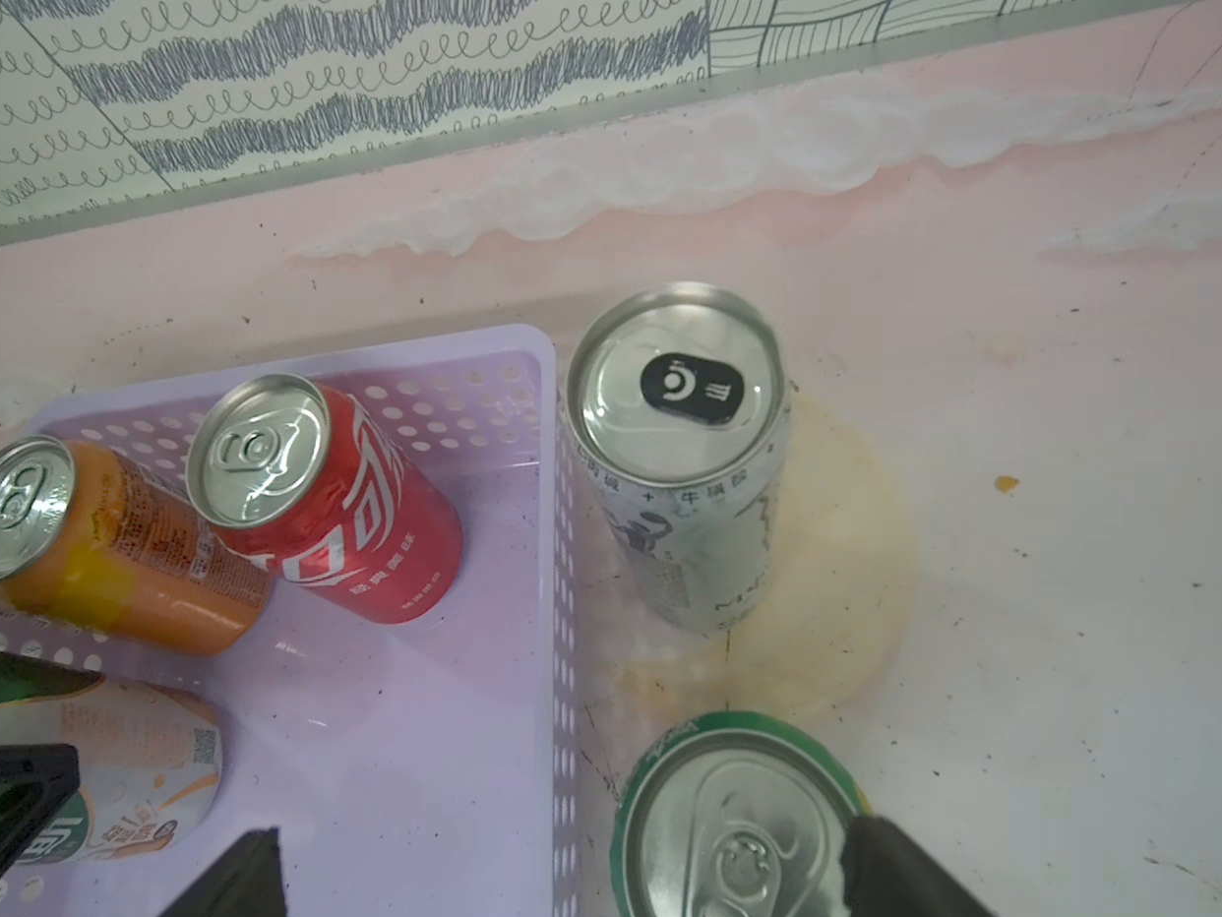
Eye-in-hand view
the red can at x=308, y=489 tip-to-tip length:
11.7 cm
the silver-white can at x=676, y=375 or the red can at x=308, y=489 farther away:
the red can
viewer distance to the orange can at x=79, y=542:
23.8 cm
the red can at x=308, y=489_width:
6.1 cm
